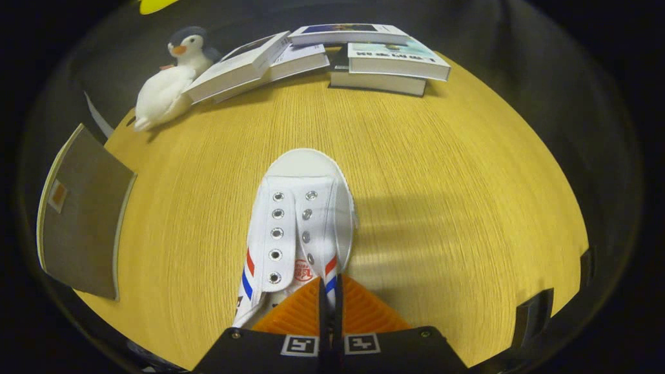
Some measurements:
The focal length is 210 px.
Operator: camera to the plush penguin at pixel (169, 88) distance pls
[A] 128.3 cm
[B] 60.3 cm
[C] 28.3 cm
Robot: C
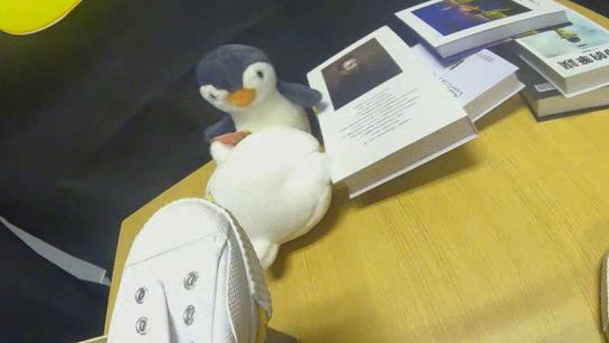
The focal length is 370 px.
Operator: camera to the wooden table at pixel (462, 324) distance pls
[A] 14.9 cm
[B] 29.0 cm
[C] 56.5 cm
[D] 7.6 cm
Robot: B
